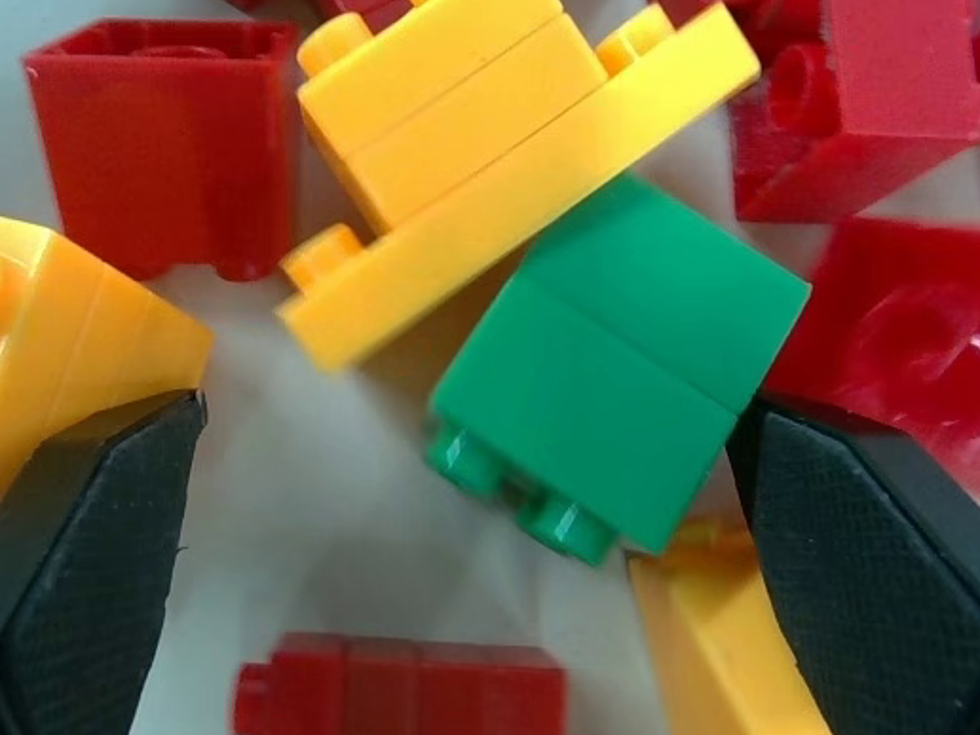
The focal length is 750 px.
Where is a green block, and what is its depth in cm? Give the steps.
Location: (618, 376)
Edges: (516, 519), (708, 220)
Span in the image = √((708 − 516)² + (519 − 220)²) = 355 px
Actual span ≈ 4.5 cm
Distance from the camera = focal length × actual span / span in the image = 750 × 4.5 / 355 = 9.5 cm
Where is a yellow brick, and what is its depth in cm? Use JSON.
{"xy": [492, 141], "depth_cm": 8.8}
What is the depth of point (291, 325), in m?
0.090
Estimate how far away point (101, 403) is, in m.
0.087
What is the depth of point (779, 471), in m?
0.082
